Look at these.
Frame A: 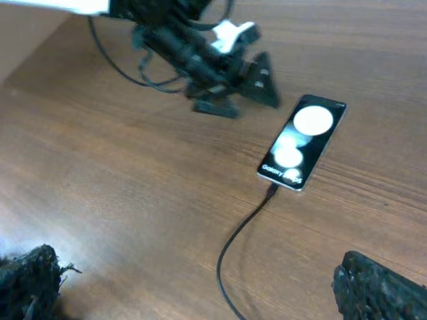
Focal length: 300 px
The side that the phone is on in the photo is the right.
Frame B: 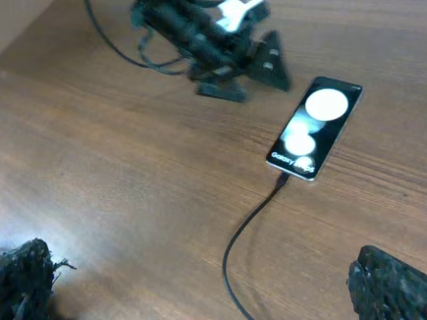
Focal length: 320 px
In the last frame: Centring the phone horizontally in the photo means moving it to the left.
